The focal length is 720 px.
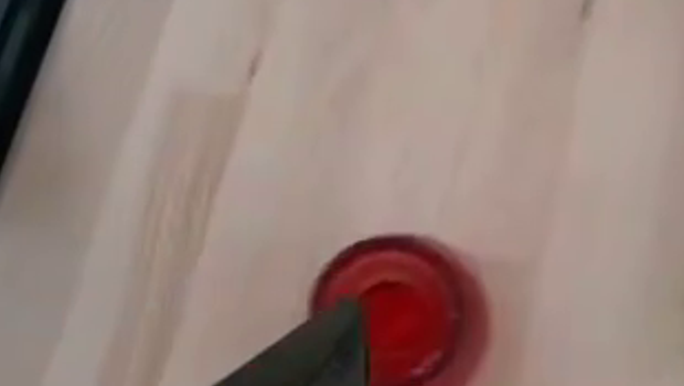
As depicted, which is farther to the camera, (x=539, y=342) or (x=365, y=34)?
(x=365, y=34)

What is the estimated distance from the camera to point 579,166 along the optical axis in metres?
0.303

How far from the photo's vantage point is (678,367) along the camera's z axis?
0.277m

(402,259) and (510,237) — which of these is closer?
(402,259)

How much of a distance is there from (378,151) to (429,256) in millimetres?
121

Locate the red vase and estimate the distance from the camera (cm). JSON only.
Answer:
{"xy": [396, 323], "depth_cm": 20.1}

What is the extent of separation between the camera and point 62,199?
0.334 m

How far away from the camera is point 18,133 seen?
13.59 inches

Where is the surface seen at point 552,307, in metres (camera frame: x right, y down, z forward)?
(0.089, 0.048, 0.291)

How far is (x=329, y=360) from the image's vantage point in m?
0.081

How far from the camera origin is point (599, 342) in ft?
0.934

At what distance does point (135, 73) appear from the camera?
1.128ft

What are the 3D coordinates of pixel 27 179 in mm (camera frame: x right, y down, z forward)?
(-135, -5, 339)

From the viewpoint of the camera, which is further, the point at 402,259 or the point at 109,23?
the point at 109,23

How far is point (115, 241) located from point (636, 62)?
0.798 ft

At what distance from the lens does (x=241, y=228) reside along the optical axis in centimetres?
31.9

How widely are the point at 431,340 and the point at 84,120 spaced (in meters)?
0.213

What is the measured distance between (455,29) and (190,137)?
0.420 ft
